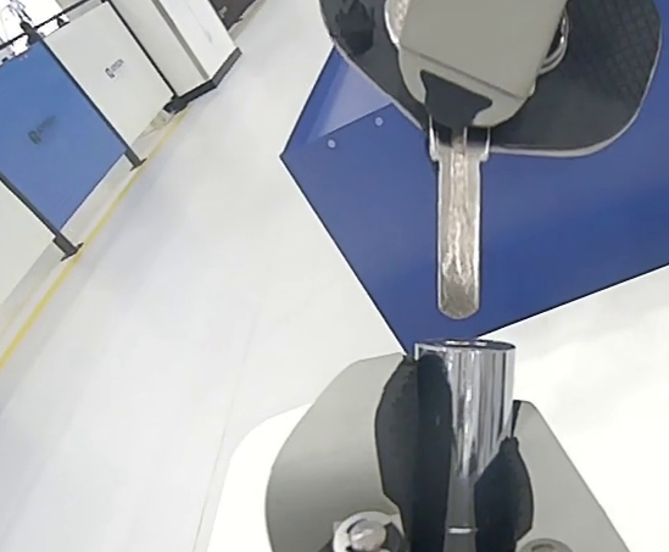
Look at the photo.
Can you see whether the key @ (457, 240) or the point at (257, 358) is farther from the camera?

The point at (257, 358)

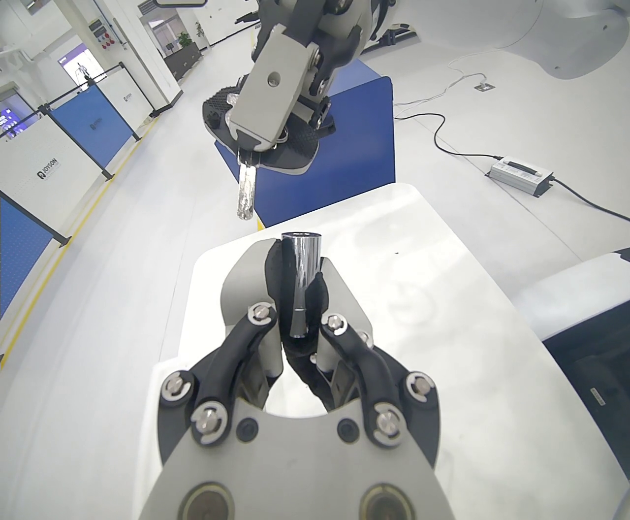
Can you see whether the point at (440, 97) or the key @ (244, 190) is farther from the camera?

The point at (440, 97)

